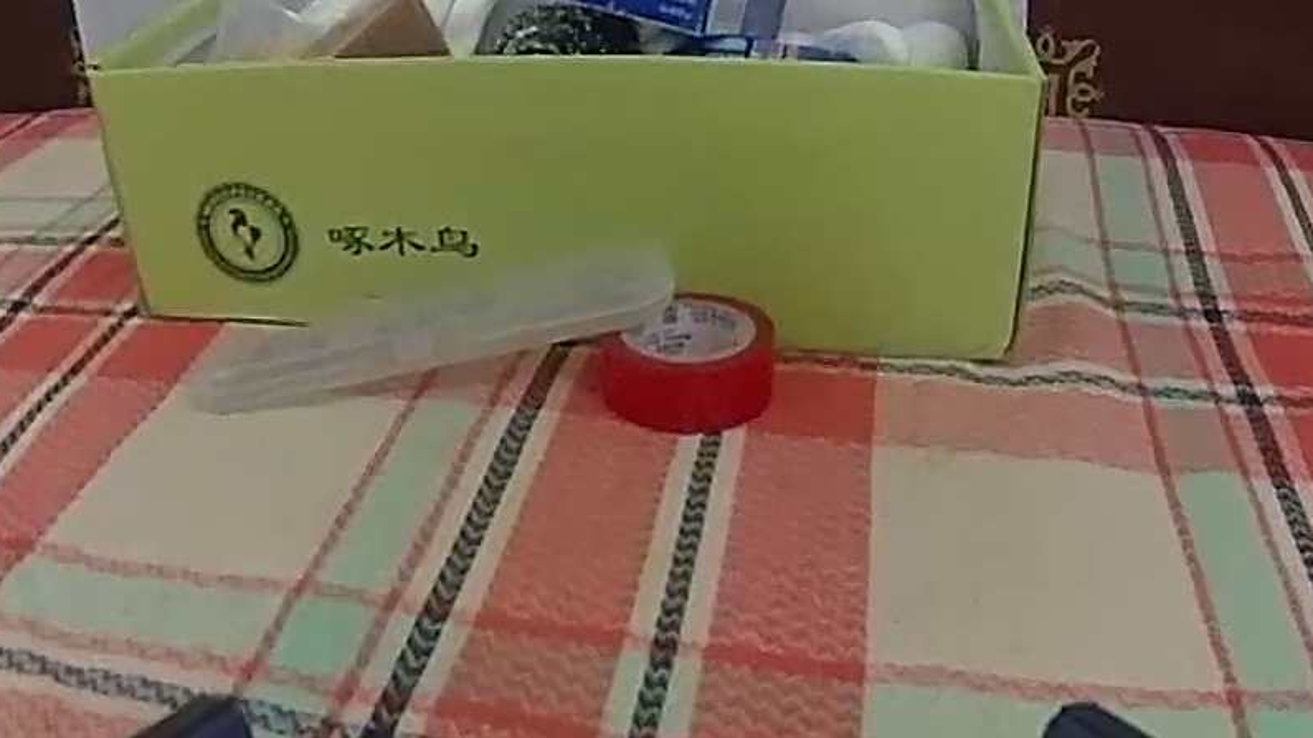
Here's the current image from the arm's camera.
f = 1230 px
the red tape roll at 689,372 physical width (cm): 4.6
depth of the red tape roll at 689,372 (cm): 31.3
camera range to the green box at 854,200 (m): 0.322
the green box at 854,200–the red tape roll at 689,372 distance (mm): 65
